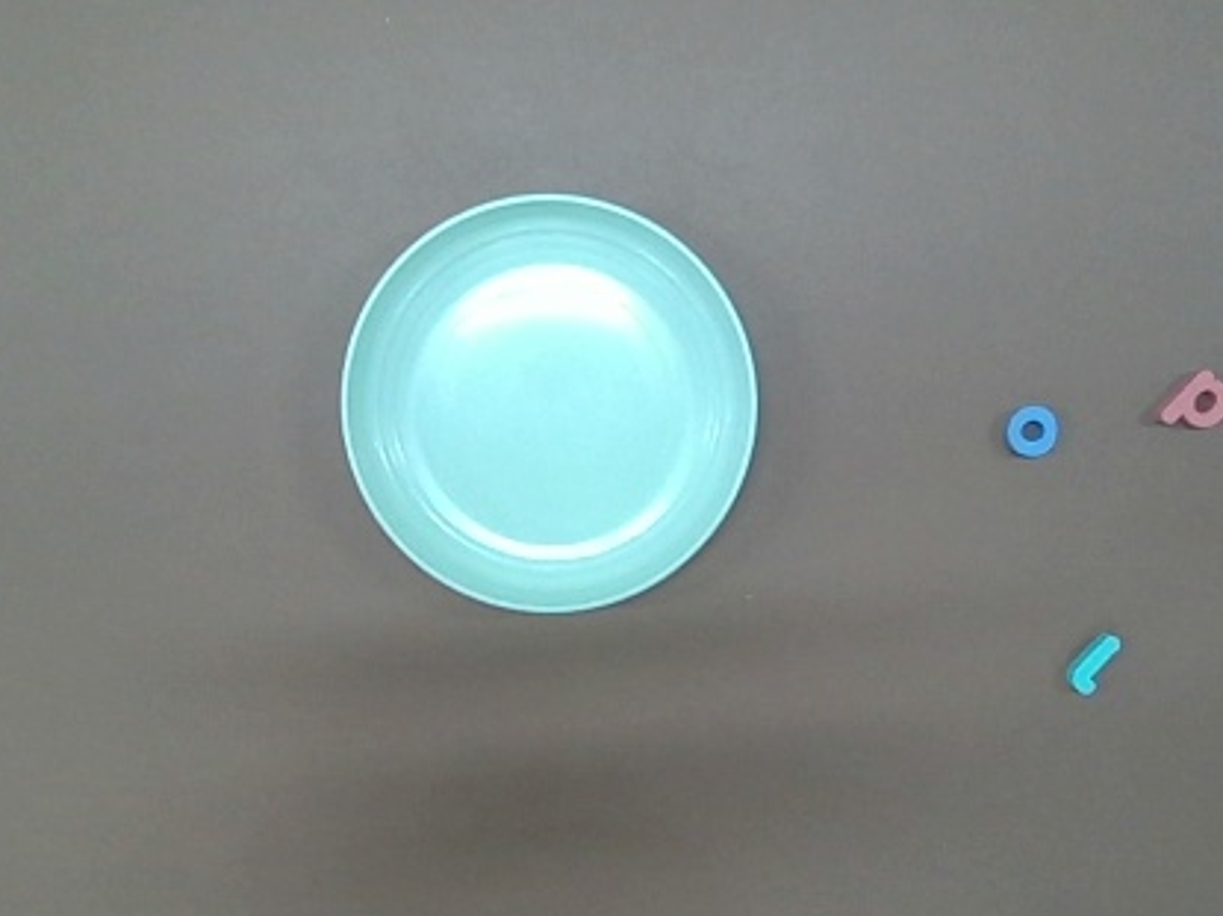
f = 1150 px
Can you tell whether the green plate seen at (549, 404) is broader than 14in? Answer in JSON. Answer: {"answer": false}
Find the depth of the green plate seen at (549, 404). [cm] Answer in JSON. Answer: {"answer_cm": 56.2}
